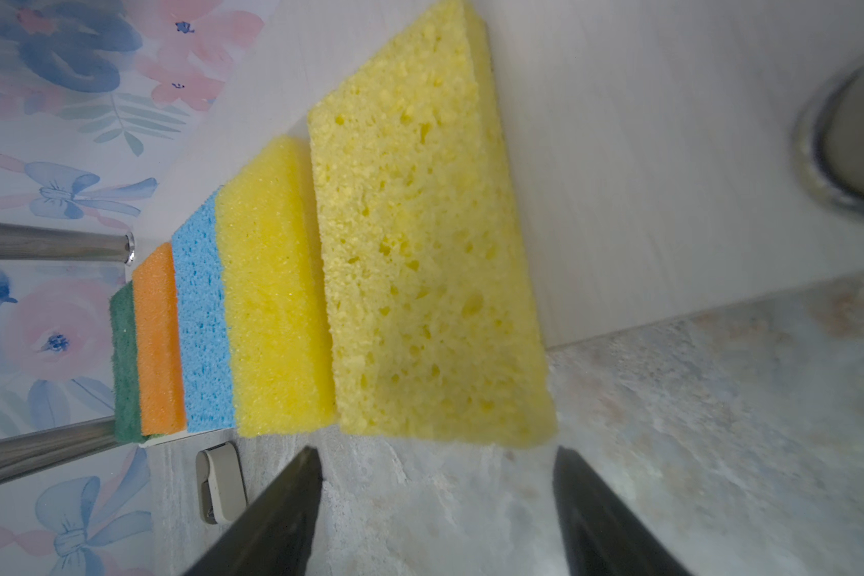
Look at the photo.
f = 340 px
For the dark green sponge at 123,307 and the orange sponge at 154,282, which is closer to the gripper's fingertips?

The orange sponge.

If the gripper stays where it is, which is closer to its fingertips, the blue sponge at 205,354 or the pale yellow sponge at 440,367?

The pale yellow sponge.

